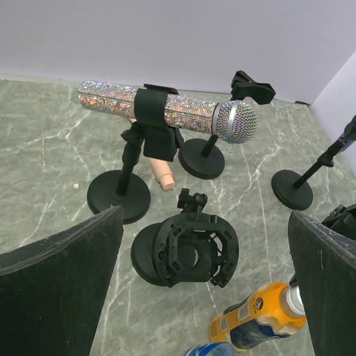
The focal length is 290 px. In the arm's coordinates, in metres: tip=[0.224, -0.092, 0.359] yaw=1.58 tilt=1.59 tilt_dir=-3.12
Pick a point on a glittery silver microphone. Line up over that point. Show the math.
Glittery silver microphone: at (191, 114)
Spot straight below the gripper: (112, 343)
Gap right in the image ≈ 0.008 m
Gap up in the image ≈ 0.191 m
Image right, in the arm's axes = (cos(yaw), sin(yaw)) = (cos(1.58), sin(1.58)) = (-0.009, 1.000)
Image up, in the arm's axes = (-sin(yaw), cos(yaw)) = (-1.000, -0.009)
Move = gap right × image right + gap up × image up = 0.008 × (-0.009, 1.000) + 0.191 × (-1.000, -0.009) = (-0.191, 0.006) m
Goal = tip + move = (0.224, -0.092) + (-0.191, 0.006) = (0.033, -0.086) m
Distance to move = √((-0.191)² + 0.006²) = 0.191 m
Lined up to begin with (within 0.02 m)? 0.191 ≥ 0.02, so no
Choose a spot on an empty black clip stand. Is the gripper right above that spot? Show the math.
Empty black clip stand: at (251, 86)
Spot straight below the gripper: (112, 343)
Gap right in the image ≈ 0.112 m
Gap up in the image ≈ 0.363 m
Image right, in the arm's axes = (cos(yaw), sin(yaw)) = (cos(1.58), sin(1.58)) = (-0.009, 1.000)
Image up, in the arm's axes = (-sin(yaw), cos(yaw)) = (-1.000, -0.009)
Move = gap right × image right + gap up × image up = 0.112 × (-0.009, 1.000) + 0.363 × (-1.000, -0.009) = (-0.364, 0.109) m
Goal = tip + move = (0.224, -0.092) + (-0.364, 0.109) = (-0.140, 0.017) m
Distance to move = √((-0.364)² + 0.109²) = 0.380 m
Lined up (within 0.02 m)? 0.380 ≥ 0.02, so no
